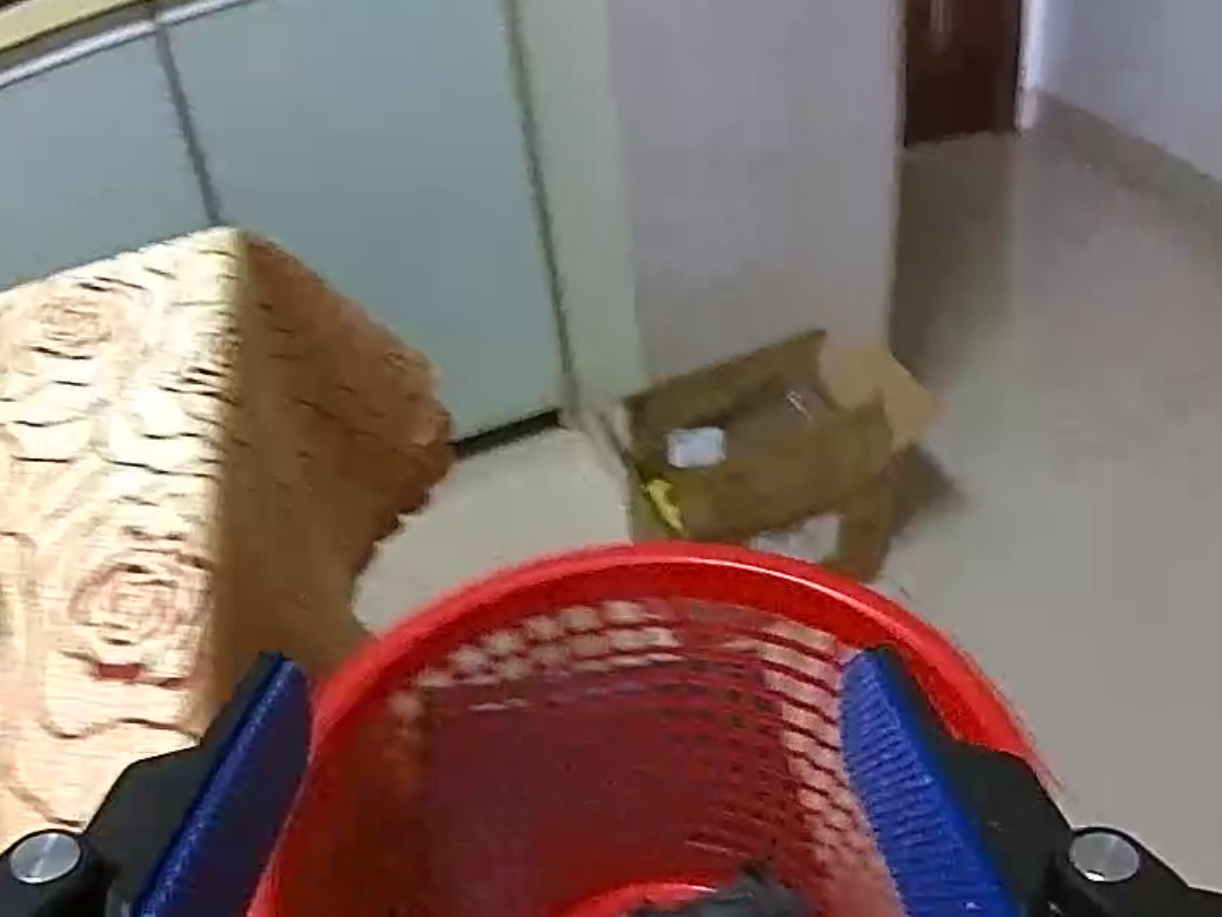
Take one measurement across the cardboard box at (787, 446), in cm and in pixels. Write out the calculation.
True size ~ 30.4 cm
Opposite edges: (626, 416), (900, 467)
Apparent size = sqrt((900 - 626)**2 + (467 - 416)**2) = 279 px
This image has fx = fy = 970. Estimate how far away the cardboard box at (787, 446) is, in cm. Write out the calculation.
Distance from the camera = focal length * true size / apparent size = 970 * 30.4 / 279 = 105.7 cm
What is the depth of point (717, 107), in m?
0.884
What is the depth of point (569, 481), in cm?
133.4
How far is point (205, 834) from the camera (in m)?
0.080
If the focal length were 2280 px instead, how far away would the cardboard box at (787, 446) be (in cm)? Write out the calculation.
Distance from the camera = focal length * true size / apparent size = 2280 * 30.4 / 279 = 248.4 cm
